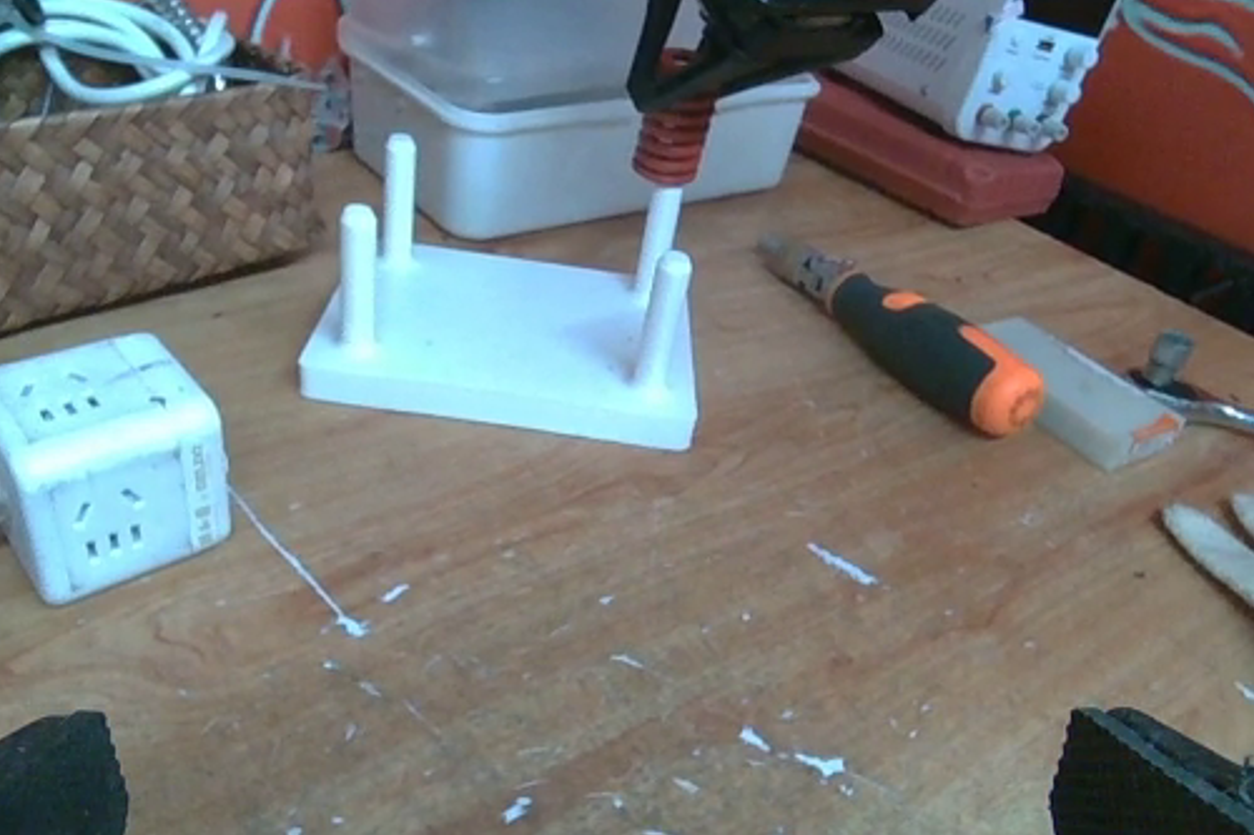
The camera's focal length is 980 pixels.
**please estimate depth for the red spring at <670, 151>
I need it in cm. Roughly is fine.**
42 cm.

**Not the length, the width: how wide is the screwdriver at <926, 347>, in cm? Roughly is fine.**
4 cm.

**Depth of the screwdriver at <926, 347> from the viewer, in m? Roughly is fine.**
0.44 m.

